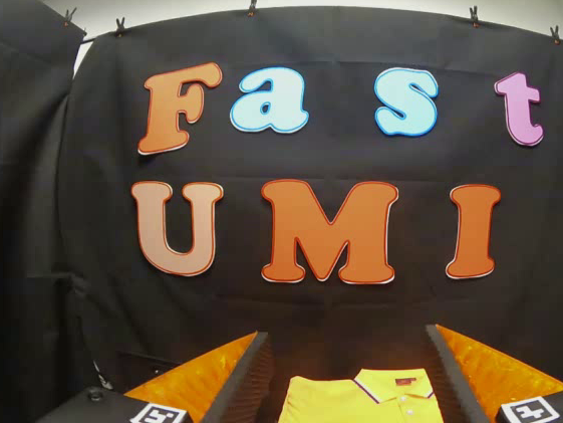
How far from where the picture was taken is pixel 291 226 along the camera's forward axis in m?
0.906

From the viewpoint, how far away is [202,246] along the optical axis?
0.948 metres

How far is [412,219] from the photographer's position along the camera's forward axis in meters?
0.863

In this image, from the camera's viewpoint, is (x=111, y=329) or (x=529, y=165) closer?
(x=529, y=165)

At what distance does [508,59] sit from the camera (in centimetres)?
82.8

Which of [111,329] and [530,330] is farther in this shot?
[111,329]

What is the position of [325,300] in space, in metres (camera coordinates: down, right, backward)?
(0.295, 0.118, -0.893)

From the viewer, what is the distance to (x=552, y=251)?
0.787 m

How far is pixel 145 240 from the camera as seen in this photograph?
97.9cm

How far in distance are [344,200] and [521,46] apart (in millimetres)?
995

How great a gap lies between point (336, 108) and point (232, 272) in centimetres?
63.6

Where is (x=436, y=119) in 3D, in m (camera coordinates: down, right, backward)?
(-0.322, 0.459, -0.860)

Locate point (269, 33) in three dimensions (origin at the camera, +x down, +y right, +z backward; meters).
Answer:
(-0.689, -0.074, -0.953)

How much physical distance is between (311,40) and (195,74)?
1.355 feet

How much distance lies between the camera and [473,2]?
0.945m

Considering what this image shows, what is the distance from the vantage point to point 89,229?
1.001 metres

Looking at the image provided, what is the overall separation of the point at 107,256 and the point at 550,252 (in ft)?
4.937

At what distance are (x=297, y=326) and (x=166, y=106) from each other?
903mm

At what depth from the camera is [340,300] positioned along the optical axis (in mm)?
887

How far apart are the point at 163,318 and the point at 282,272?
0.461 m
